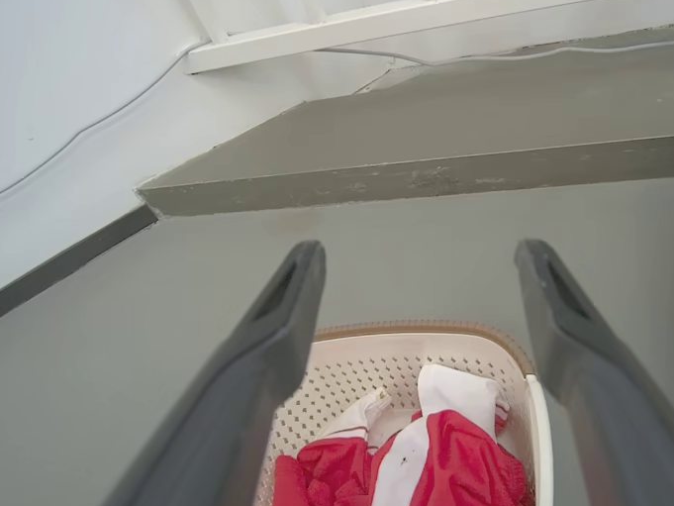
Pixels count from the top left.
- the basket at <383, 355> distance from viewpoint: 495 mm
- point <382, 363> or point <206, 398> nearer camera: point <206, 398>
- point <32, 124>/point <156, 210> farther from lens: point <156, 210>
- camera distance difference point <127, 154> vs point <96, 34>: 131 mm
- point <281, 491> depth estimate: 475 mm
